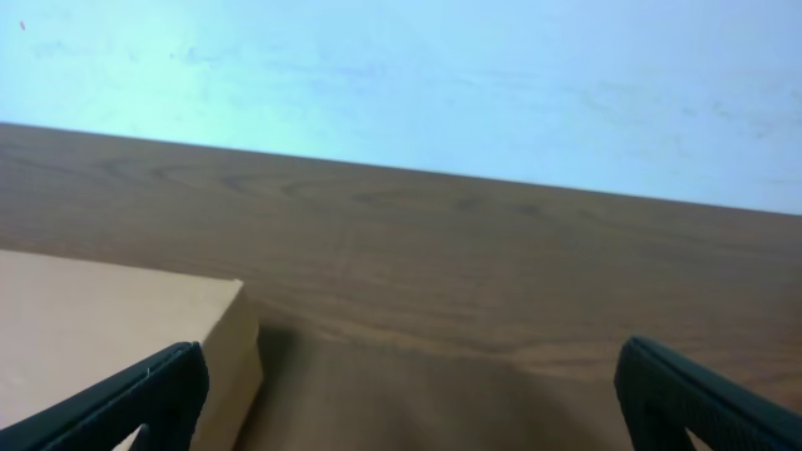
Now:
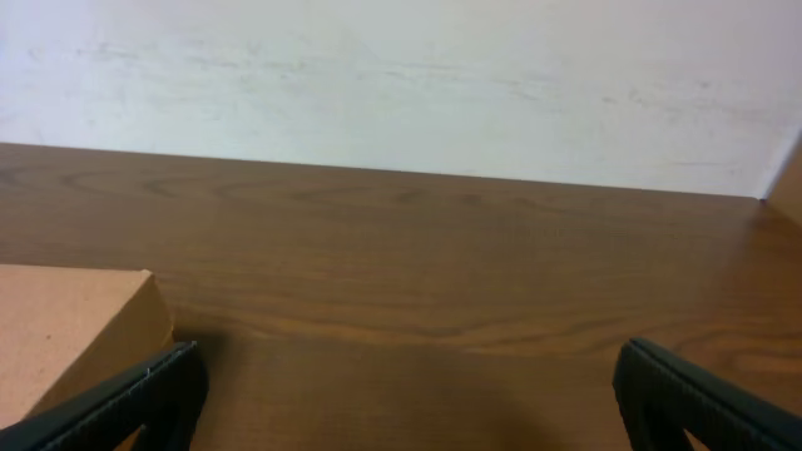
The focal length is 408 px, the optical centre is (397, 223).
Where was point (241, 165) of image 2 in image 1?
[308, 164]
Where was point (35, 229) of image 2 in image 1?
[134, 220]
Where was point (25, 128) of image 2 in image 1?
[123, 122]
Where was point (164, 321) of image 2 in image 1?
[252, 326]
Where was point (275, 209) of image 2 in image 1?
[339, 211]
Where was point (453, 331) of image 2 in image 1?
[507, 347]
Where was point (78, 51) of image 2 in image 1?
[170, 55]
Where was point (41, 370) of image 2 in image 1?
hidden
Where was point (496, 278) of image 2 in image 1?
[553, 296]
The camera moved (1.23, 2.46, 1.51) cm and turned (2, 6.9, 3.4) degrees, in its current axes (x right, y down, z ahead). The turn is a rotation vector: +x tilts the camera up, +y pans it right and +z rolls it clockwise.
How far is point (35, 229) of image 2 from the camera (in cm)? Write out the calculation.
Same point in image 1: (134, 220)
Lens distortion: small
With the camera's turn undone = (134, 220) rotated by (-2, -6.9, -3.4) degrees = (59, 253)
Parallax in x = 59 - 35 = 24 px
Pixels from centre = 59 - 397 = -338 px
Depth = (focal length × move right - pixels from centre × move ahead) / parallax = (408 × 1.23 - (-338) × 1.51) / 24 = (501.84 - (-510.38)) / 24 = 1012.22 / 24 = 42.2 cm
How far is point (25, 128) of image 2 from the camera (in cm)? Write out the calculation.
Same point in image 1: (123, 122)
Lens distortion: small
With the camera's turn undone = (123, 122) rotated by (-2, -6.9, -3.4) degrees = (42, 147)
Parallax in y = 147 - 128 = 19 px
Pixels from centre = 147 - 223 = -76 px
Depth = (focal length × move down - pixels from centre × move ahead) / parallax = (408 × 2.46 - (-76) × 1.51) / 19 = (1003.68 - (-114.76)) / 19 = 1118.44 / 19 = 58.9 cm
